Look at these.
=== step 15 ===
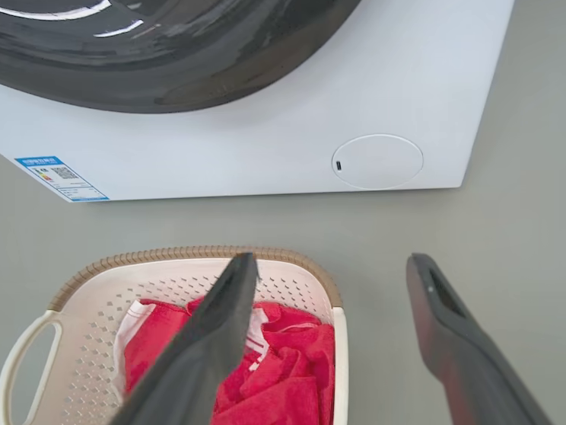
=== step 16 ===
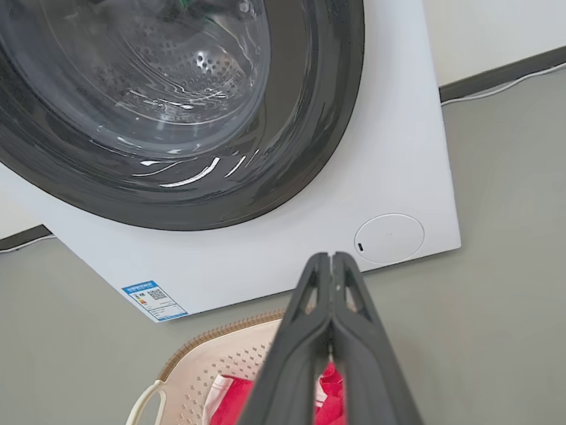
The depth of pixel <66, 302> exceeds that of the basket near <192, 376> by 20.9 inches.
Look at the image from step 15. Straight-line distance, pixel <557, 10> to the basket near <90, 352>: 34.6 inches.
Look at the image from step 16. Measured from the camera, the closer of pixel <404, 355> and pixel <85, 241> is pixel <404, 355>.
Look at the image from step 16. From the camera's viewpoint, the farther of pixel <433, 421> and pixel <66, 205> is pixel <66, 205>.
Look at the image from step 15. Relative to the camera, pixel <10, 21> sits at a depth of 12.5 inches.
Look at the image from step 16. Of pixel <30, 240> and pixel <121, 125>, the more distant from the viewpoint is pixel <30, 240>.
